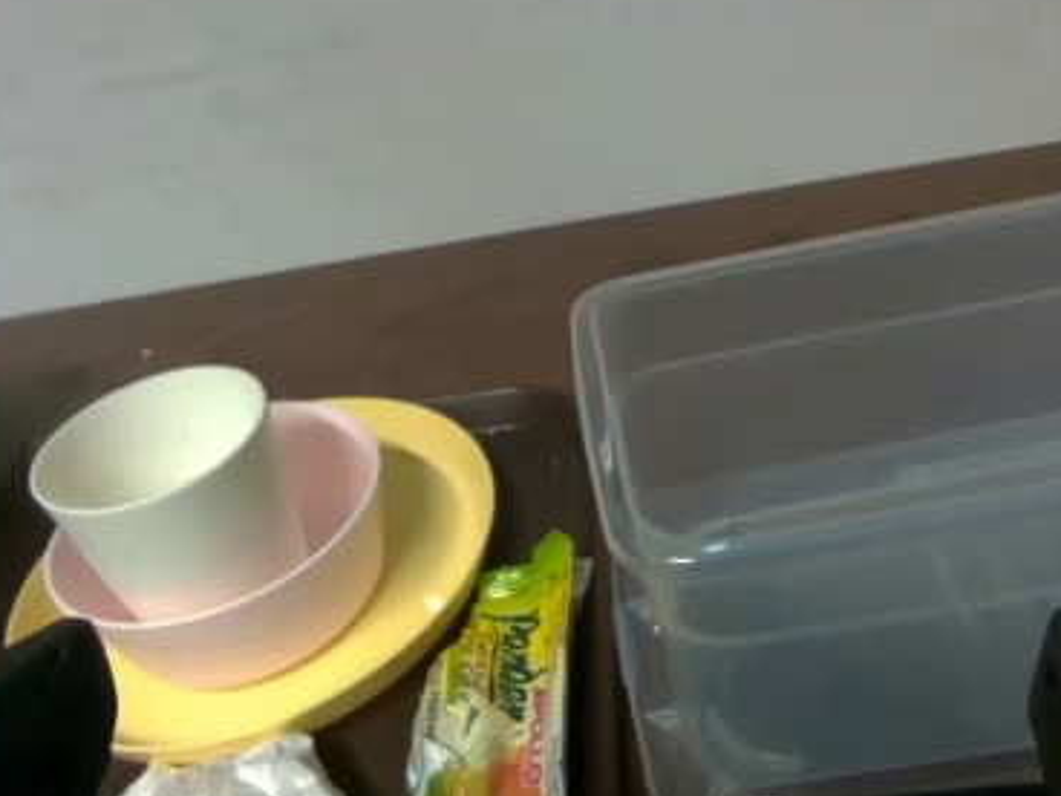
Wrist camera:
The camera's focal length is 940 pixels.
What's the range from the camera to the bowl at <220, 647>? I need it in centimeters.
roughly 29.5 centimeters

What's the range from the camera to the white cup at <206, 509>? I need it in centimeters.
roughly 27.5 centimeters

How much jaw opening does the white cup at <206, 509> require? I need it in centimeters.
roughly 6.8 centimeters

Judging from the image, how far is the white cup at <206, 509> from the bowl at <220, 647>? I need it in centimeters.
roughly 5.1 centimeters

